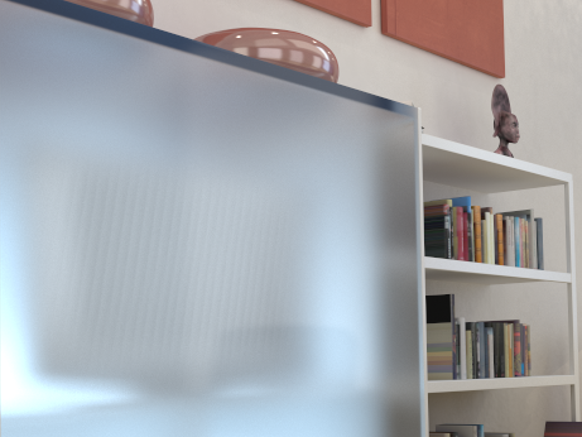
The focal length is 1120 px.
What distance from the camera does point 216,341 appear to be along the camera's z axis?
2960mm

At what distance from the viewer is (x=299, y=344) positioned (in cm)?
321

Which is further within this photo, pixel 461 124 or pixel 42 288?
pixel 461 124

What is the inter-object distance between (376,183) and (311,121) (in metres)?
0.35

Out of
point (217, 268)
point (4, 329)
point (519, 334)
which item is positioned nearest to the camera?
point (4, 329)

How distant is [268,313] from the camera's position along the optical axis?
3.13 m

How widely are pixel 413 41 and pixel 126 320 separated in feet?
8.66

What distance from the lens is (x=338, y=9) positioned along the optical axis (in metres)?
4.59

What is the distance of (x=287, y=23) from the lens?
4386mm

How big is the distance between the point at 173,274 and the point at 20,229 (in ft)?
1.52

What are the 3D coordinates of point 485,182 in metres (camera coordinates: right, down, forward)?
(0.89, -0.16, 5.08)

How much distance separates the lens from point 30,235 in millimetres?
2556

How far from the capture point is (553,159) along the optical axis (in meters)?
5.99

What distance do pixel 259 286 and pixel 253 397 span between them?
0.31m

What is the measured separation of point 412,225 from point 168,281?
3.66 feet

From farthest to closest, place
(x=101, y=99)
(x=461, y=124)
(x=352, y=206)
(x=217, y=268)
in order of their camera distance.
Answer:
(x=461, y=124) > (x=352, y=206) > (x=217, y=268) > (x=101, y=99)

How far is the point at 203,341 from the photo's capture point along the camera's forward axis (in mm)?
2925

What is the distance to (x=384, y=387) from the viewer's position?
3.50 m

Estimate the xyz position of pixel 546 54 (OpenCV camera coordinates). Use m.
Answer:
(1.37, -0.88, 6.03)

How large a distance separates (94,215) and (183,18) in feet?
4.73

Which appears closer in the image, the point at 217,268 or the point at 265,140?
the point at 217,268

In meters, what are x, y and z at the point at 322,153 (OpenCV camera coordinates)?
(0.10, -0.19, 3.38)

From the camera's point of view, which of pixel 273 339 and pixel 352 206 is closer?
pixel 273 339
